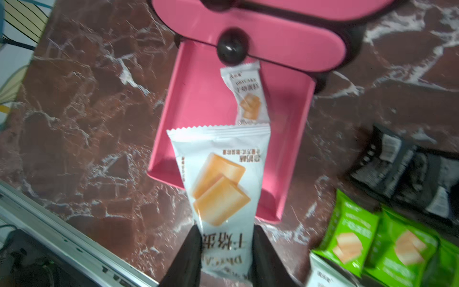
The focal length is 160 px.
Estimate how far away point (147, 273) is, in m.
0.24
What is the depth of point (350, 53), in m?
0.12
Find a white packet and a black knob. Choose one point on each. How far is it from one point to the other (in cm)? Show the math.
White packet: pixel (220, 154), depth ~ 8.6 cm
Black knob: pixel (233, 41), depth ~ 13.8 cm
Offset in the image plane ~ 8.7 cm
Depth offset = 13.8 - 8.6 = 5.2 cm
Total distance = sqrt(offset in the image plane**2 + depth offset**2) = sqrt(8.7**2 + 5.2**2) = 10.1 cm
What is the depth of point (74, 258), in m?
0.26
